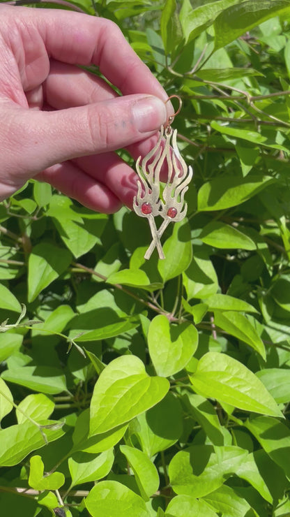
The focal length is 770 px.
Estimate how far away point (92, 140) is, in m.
0.385
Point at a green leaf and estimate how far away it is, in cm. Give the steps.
Position in the image: (232, 384)
Opposite edges: (197, 365), (281, 415)
Span in the image = sqrt((281 - 197)**2 + (415 - 365)**2) = 98 px
Actual span ~ 5.0 cm
Depth = focal length * actual span / span in the image = 770 * 5.0 / 98 = 39.3 cm
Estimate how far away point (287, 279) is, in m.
0.491
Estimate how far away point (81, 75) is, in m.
0.476
